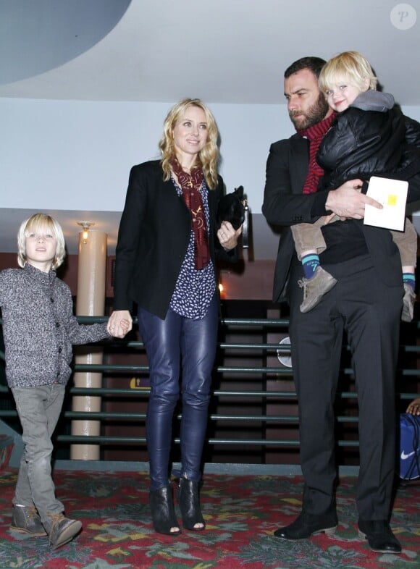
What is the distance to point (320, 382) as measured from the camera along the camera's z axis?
2.06m

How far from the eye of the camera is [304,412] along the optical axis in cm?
207

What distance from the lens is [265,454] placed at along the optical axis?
852cm

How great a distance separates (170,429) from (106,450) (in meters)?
7.09

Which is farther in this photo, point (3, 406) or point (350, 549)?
point (3, 406)

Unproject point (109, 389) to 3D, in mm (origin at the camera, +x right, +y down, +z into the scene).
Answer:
(-535, 562, 3420)

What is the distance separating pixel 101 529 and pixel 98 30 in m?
2.59

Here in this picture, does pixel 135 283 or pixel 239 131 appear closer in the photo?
pixel 135 283

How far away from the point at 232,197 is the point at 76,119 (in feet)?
6.61

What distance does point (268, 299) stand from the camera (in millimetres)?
7297

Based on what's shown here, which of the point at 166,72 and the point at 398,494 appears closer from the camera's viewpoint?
the point at 398,494

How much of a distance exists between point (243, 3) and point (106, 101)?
1229mm

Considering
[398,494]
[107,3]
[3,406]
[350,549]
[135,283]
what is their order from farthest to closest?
[3,406] → [107,3] → [398,494] → [135,283] → [350,549]

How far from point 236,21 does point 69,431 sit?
7.38 m

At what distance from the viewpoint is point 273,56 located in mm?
3559

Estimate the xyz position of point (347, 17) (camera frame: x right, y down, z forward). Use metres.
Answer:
(0.69, -1.34, 3.22)

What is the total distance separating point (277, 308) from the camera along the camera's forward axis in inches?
318

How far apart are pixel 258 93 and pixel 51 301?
7.23 ft

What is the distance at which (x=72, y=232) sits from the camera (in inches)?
215

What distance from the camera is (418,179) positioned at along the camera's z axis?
207 centimetres

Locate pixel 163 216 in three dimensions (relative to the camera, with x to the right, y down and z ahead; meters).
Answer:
(-0.17, -0.25, 2.33)

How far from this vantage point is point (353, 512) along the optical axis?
244cm

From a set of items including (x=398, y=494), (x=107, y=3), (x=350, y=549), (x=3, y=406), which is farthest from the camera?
(x=3, y=406)
